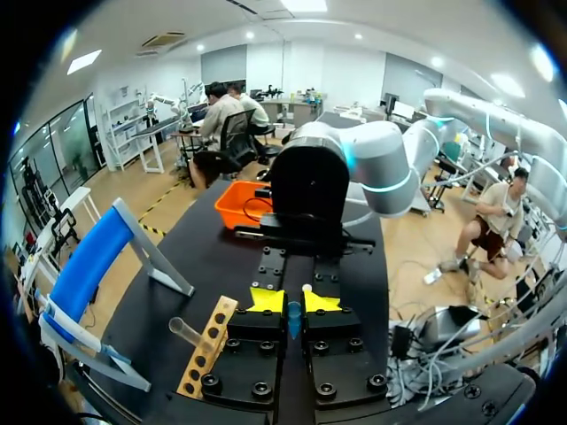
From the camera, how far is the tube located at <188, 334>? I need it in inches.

Depth: 6.8 in.

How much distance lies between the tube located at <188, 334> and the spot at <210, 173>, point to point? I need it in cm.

The distance is about 175.9 cm.

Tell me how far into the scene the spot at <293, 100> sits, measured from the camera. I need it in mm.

It's 3351 mm away.

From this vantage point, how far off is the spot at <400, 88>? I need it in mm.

I'd say 3347 mm.

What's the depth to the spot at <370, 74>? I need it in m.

Close to 3.347 m.

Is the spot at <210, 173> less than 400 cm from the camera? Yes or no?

yes

